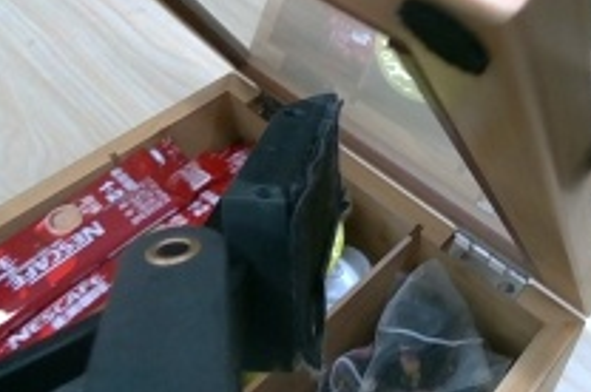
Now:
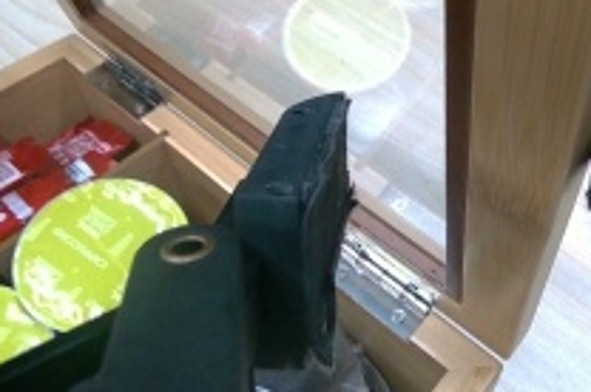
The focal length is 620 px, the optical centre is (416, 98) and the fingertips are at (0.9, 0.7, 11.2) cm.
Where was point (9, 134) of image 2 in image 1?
[189, 150]
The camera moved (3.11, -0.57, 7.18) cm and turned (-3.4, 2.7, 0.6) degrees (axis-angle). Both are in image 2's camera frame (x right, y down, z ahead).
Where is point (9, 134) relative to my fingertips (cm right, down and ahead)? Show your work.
Same point in image 1: (189, 150)
Lens distortion: small
Corrected for the turn = (189, 150) rotated by (3.4, -2.7, -0.6) degrees = (156, 116)
Parallax in x = 156 - 9 = 147 px
Pixels from centre = 156 - 416 = -260 px
Depth = (focal length × move right - pixels from centre × move ahead) / parallax = (620 × 3.11 - (-260) × 7.18) / 147 = (1928.2 - (-1866.8)) / 147 = 3795 / 147 = 25.8 cm
Right of the camera ≈ -17.1 cm
Down from the camera ≈ 1.5 cm
Offset = (right, down, depth) - fingertips = (-17.1, 1.5, 25.8) - (0.9, 0.7, 11.2) = (-18.0, 0.8, 14.6) cm
Between the fingers? no
